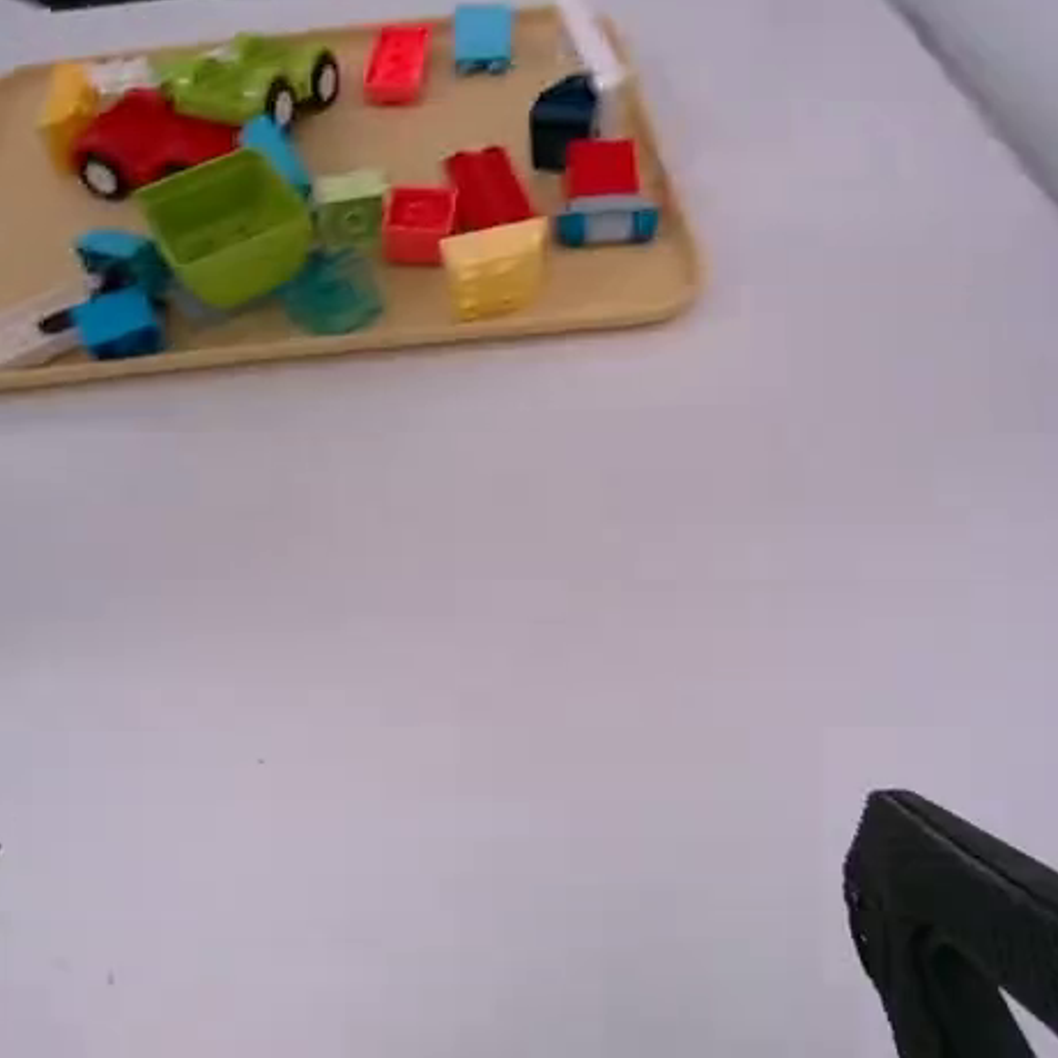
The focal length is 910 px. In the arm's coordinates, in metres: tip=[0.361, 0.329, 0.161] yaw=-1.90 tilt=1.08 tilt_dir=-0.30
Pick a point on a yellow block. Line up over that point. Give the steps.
Yellow block: pixel (493, 265)
Spot straight below the gripper: (471, 1045)
Gap right in the picture ≈ 0.021 m
Gap up in the picture ≈ 0.290 m
Picture right, in the arm's axes = (cos(yaw), sin(yaw)) = (cos(-1.90), sin(-1.90)) = (-0.323, -0.946)
Picture up, in the arm's axes = (-sin(yaw), cos(yaw)) = (0.946, -0.323)
Move = gap right × picture right + gap up × picture up = 0.021 × (-0.323, -0.946) + 0.290 × (0.946, -0.323) = (0.268, -0.114) m
Goal = tip + move = (0.361, 0.329) + (0.268, -0.114) = (0.629, 0.215) m
Distance to move = √(0.268² + (-0.114)²) = 0.291 m
Lined up before the move (within 0.02 m)? 0.291 ≥ 0.02, so no
